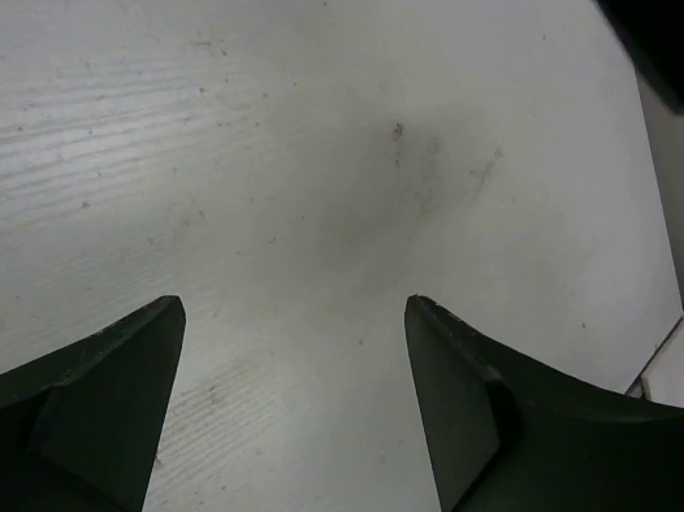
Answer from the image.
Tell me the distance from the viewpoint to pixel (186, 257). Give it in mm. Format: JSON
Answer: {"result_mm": 194}
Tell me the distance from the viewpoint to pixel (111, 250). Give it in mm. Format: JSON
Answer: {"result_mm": 175}
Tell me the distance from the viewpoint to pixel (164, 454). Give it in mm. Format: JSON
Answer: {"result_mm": 184}
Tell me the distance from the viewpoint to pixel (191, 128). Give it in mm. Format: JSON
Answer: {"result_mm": 199}
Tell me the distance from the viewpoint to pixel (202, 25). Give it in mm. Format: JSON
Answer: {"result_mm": 204}
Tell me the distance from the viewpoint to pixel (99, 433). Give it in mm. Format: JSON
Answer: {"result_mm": 92}
